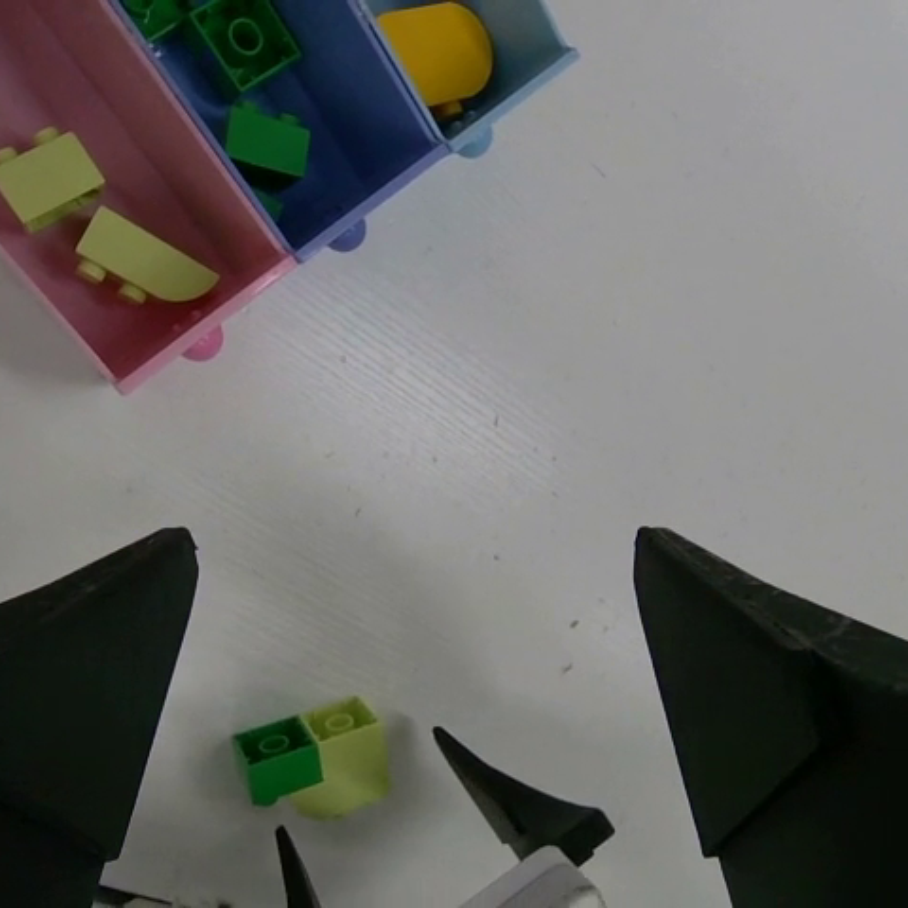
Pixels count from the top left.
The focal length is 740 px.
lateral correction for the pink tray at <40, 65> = left
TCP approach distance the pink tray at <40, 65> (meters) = 0.207
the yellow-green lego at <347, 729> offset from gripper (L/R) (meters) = left by 0.036
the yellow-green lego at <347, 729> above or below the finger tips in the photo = below
